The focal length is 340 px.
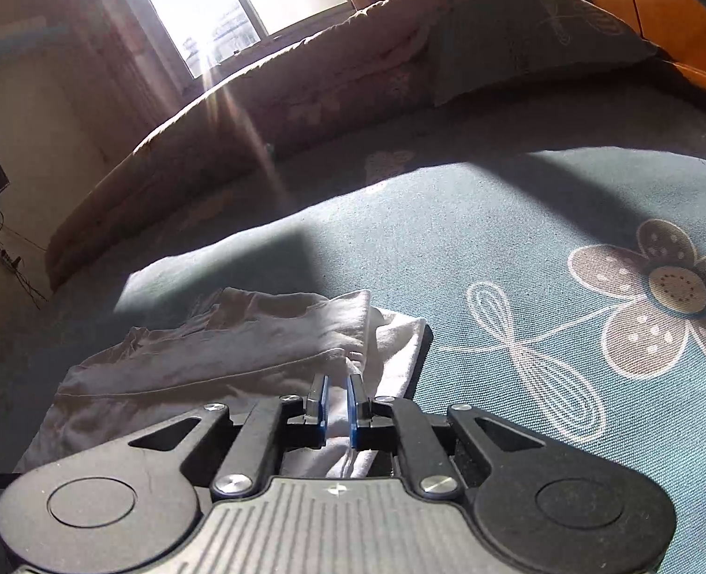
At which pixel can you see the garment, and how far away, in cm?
(200, 360), 27.2 cm

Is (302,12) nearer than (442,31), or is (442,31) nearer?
(442,31)

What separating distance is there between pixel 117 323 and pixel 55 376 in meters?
0.173

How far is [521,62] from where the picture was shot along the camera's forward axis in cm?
43.5

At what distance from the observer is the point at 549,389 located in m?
0.150

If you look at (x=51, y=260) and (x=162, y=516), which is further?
(x=51, y=260)

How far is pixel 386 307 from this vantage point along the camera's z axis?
0.781 feet

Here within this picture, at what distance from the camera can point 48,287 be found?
1.412 meters

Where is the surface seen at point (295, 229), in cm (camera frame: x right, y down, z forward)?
(-6.5, -6.7, 39.3)

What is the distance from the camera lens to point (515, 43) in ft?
1.387

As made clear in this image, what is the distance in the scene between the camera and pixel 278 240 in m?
0.389

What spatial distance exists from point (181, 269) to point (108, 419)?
251mm

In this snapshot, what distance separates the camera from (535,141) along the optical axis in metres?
0.339

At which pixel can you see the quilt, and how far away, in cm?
(303,89), 67.0 cm

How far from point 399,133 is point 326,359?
425 millimetres

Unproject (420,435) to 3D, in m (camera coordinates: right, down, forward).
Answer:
(0.016, 0.035, 0.077)

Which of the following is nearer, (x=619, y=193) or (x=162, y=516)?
(x=162, y=516)

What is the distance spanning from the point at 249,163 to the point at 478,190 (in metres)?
0.610

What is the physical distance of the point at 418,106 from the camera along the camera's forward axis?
2.004 feet
